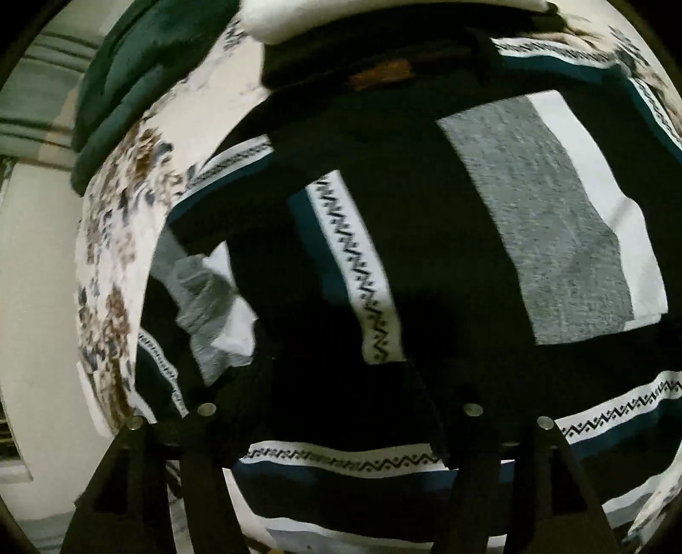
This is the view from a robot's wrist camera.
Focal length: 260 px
Which lies at a shorter distance from the camera: point <220, 411> or point <474, 483>? -> Point <474, 483>, it seems.
distance from point <220, 411> to point <474, 483> (inches)? -> Best guess: 3.3 inches.
I'd like the distance from the camera to point <151, 434>. I need it in inches. -> Maybe 2.4 inches.
How far would I have to move to get from point <151, 434> to point <448, 457> in a straight line (inches)? -> Around 3.8 inches.
Find the depth of point <192, 471>. I need it in inches. -> Depth: 2.0 inches.
What's the depth to point <507, 432> (inches)? -> Somewhere near 2.4 inches.
